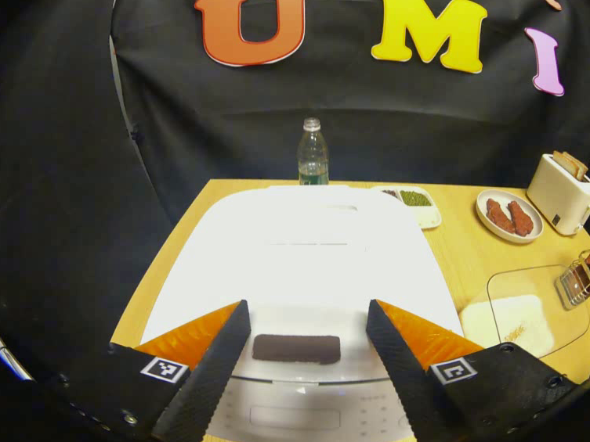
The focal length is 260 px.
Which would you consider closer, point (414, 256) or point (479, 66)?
point (414, 256)

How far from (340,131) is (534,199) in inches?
23.46

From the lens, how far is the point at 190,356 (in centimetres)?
8.9

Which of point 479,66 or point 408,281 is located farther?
point 479,66

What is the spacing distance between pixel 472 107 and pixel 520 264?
1.660ft

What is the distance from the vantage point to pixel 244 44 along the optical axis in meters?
0.451

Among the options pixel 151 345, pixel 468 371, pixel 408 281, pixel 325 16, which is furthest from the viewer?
pixel 325 16

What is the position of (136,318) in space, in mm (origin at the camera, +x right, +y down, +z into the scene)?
(-264, 186, 322)

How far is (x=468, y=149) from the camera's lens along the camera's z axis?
595mm

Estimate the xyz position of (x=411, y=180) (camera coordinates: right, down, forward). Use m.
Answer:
(0.355, -0.139, 0.696)

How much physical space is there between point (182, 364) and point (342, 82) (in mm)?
646

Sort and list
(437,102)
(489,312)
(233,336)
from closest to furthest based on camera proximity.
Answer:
(233,336) → (489,312) → (437,102)

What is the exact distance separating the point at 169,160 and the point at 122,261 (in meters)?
0.399

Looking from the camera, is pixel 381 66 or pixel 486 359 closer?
pixel 486 359

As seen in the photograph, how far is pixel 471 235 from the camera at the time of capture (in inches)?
16.70

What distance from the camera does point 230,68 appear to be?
19.45 inches

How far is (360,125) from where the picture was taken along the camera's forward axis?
0.591 meters

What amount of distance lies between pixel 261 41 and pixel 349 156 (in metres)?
0.424

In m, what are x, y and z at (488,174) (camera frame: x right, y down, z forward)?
(0.639, -0.165, 0.636)

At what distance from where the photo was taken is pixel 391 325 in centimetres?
11.5

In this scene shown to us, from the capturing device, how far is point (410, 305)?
0.497ft

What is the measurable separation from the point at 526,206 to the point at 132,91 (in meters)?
1.123

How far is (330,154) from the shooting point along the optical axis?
2.141ft
